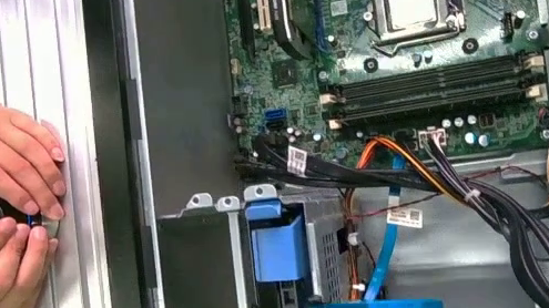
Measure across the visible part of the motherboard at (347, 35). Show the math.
Physical size ≈ 25.3 cm
Edges: (229, 42), (545, 25)
Size in the image = √((545 − 229)² + (42 − 25)²) = 316 px
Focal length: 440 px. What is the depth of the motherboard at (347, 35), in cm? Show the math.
Distance = focal length × physical size ÷ size in the image = 440 × 25.3 ÷ 316 = 35.2 cm
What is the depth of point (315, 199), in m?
0.255
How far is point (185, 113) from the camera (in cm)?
28.7
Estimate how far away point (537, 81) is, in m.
0.298
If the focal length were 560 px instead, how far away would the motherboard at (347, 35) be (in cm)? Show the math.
Distance = focal length × physical size ÷ size in the image = 560 × 25.3 ÷ 316 = 44.8 cm
